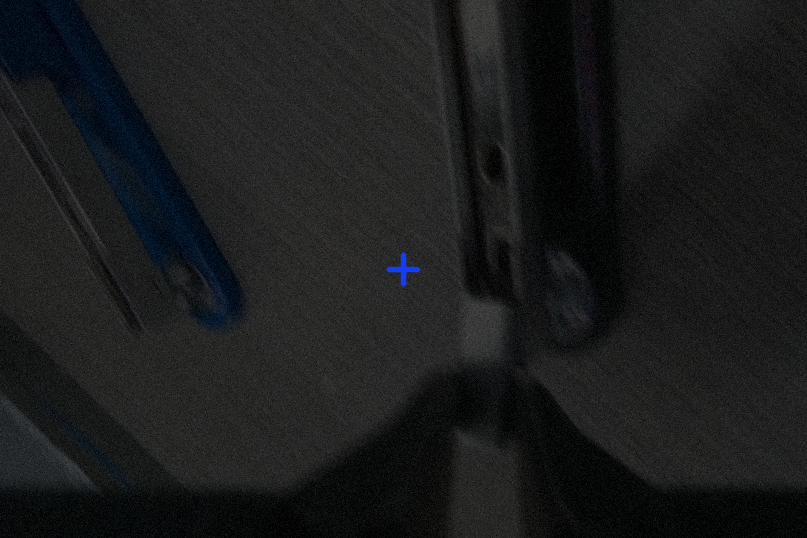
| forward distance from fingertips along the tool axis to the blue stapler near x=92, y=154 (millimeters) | 105 |
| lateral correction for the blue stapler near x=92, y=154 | left |
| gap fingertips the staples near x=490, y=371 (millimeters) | 13 |
